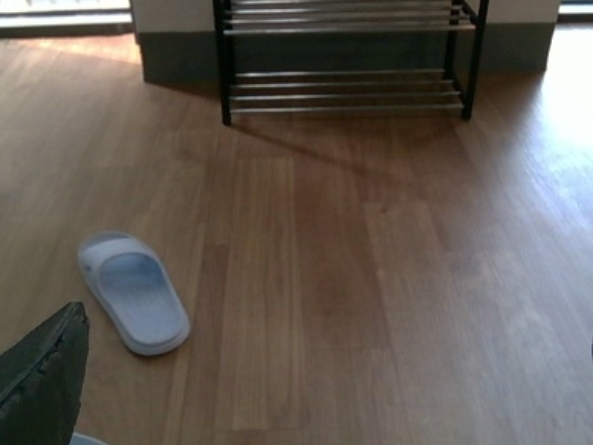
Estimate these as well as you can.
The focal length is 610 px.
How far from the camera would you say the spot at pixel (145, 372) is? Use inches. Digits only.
28.8
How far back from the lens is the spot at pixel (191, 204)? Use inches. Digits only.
39.6
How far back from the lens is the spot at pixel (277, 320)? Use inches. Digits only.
31.4
